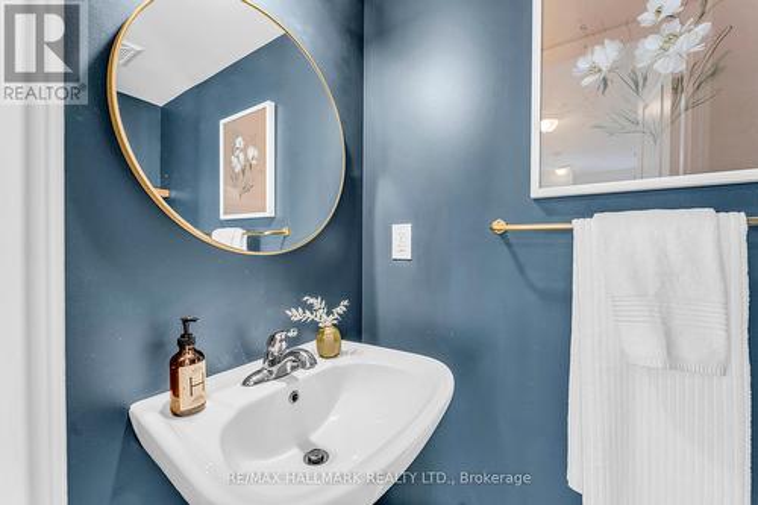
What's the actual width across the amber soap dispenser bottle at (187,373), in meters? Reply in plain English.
Just about 0.061 meters.
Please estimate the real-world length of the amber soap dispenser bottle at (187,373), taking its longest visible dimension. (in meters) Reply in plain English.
Around 0.171 meters, longest side.
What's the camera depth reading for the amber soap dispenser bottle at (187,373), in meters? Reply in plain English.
Roughly 0.710 meters from the viewpoint.
